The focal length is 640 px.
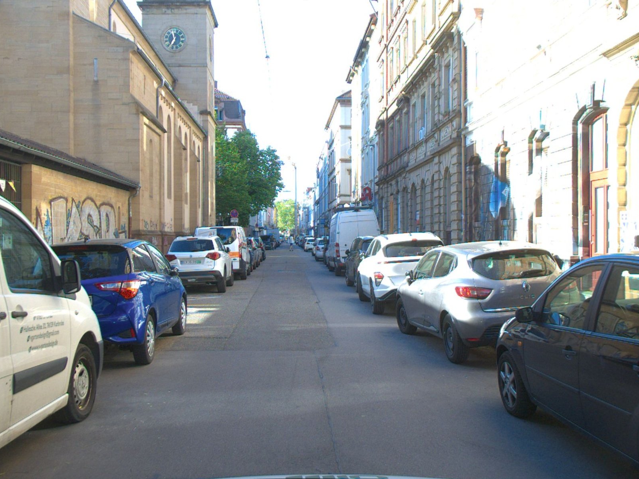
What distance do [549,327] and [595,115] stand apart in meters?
9.45

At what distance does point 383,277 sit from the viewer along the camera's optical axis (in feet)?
42.9

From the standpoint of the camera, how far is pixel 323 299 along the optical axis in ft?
52.8

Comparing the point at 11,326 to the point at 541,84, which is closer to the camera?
the point at 11,326

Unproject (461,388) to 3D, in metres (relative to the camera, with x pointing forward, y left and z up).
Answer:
(6.86, -1.50, -1.50)

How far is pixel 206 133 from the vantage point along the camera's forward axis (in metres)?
48.0

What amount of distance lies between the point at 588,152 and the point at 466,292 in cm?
703

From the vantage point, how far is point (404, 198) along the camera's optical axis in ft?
110

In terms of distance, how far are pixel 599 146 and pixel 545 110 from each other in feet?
6.88

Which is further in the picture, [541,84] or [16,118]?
[16,118]

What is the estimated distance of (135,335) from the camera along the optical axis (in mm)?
7450

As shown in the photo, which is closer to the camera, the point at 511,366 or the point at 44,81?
the point at 511,366

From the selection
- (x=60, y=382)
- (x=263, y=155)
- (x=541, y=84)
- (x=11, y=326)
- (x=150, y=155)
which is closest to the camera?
(x=11, y=326)

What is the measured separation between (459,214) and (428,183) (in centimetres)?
589

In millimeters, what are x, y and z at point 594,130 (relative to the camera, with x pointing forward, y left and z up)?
(13480, -5694, 2154)

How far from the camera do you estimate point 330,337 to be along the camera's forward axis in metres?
10.0

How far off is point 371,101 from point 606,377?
43043 millimetres

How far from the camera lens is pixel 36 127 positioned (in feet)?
83.9

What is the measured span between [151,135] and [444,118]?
515 inches

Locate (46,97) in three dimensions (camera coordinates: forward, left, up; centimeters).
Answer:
(2558, 1096, 542)

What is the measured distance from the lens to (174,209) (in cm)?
3678

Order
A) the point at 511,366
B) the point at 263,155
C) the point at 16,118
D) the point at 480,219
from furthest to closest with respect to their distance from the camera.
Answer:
the point at 263,155
the point at 16,118
the point at 480,219
the point at 511,366

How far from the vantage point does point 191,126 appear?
1683 inches
